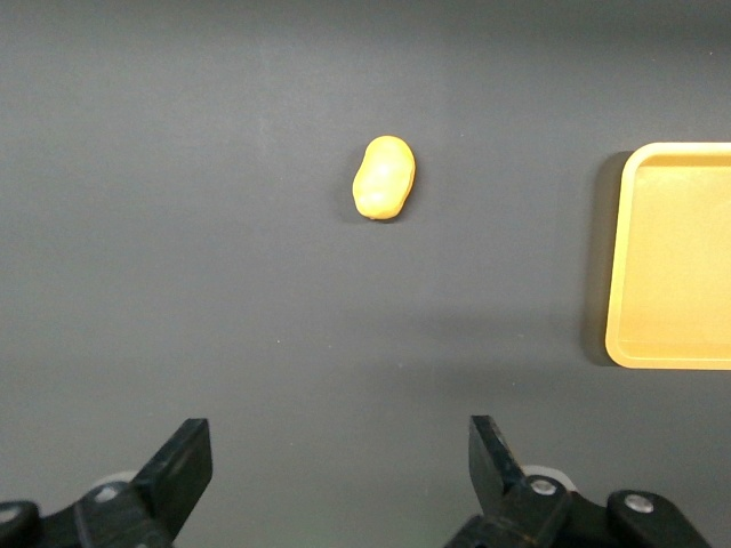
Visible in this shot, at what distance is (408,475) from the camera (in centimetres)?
59.0

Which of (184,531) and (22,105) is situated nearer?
(22,105)

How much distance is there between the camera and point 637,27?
19.20 inches

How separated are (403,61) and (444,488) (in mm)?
540

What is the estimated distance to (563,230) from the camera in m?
0.528

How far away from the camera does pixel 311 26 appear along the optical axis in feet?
1.640

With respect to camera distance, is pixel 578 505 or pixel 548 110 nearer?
pixel 578 505

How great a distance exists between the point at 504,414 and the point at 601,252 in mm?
236

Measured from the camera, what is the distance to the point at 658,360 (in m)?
0.529

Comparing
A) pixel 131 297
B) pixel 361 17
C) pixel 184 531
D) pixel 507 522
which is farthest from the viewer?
pixel 184 531

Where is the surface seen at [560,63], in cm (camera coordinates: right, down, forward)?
(21.6, -24.4, 49.7)

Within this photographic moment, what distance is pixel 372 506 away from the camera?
60.0 cm

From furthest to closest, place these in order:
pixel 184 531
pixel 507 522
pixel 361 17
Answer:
pixel 184 531
pixel 361 17
pixel 507 522

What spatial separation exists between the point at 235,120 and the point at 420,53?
0.228m

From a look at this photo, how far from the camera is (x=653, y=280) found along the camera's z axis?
20.85 inches

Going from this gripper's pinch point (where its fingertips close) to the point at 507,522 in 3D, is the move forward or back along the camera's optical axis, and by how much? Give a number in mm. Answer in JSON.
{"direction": "back", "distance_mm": 77}

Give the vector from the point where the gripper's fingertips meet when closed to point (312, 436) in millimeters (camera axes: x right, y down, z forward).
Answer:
(-65, 147, 421)

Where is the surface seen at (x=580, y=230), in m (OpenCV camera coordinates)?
(0.253, -0.058, 0.527)

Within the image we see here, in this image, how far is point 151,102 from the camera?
0.520 metres

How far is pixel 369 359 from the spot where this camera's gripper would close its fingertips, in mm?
402

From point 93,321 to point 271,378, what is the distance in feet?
0.796

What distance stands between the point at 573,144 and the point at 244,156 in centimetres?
38.6

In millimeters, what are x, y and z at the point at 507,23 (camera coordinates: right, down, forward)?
(155, -286, 492)

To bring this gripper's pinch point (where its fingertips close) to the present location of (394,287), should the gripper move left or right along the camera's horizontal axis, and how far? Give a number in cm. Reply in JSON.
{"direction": "right", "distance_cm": 4.2}

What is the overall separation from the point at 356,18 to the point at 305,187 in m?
0.198

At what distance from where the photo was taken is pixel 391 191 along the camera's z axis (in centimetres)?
48.6

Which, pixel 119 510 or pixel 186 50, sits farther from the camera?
pixel 186 50
